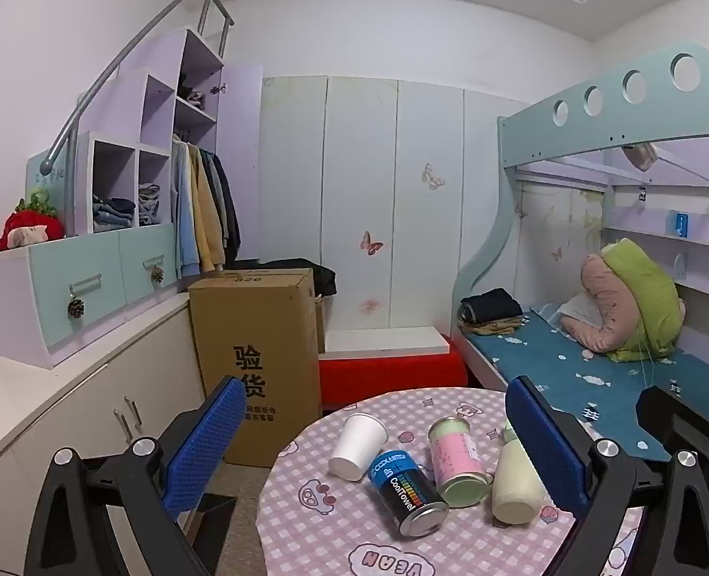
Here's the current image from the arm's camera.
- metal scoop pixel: Not found
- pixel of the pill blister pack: Not found
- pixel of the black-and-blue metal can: 408,495
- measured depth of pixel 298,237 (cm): 177
